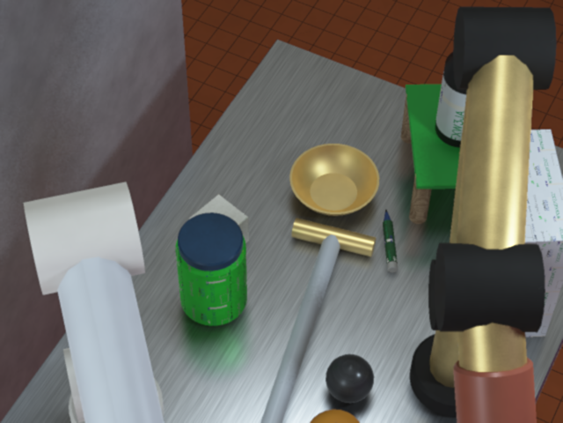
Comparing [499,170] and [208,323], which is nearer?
[499,170]

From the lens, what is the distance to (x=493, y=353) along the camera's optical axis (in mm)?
1155

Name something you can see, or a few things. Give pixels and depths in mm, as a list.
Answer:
- bowl [334,179]: 1810 mm
- hammer [310,305]: 1661 mm

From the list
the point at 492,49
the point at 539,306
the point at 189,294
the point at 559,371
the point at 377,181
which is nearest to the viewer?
the point at 539,306

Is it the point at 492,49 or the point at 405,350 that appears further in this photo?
the point at 405,350

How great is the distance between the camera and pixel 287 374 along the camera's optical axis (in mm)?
1601

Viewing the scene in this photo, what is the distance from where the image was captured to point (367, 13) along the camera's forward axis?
3154mm

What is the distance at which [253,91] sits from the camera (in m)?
1.912

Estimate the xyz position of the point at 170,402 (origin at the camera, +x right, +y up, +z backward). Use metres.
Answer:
(-0.137, -0.235, -1.605)

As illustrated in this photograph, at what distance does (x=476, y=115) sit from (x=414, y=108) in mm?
551

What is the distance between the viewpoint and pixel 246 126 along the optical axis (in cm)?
187.2

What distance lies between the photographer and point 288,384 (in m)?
1.594

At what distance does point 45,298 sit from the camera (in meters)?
1.999

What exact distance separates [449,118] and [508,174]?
51.4 cm

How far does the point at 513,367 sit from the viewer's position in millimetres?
1161

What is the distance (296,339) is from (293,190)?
229 mm

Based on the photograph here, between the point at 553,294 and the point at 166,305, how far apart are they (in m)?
0.492

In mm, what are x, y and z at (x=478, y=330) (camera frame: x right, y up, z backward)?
(175, -106, -1155)
